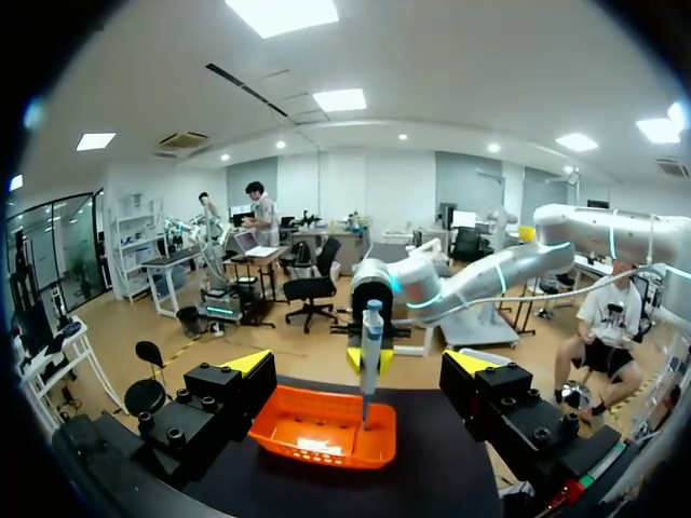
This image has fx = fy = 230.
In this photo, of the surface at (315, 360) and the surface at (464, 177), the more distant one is the surface at (464, 177).
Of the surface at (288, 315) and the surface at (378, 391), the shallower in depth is the surface at (378, 391).
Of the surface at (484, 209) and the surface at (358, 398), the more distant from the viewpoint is the surface at (484, 209).
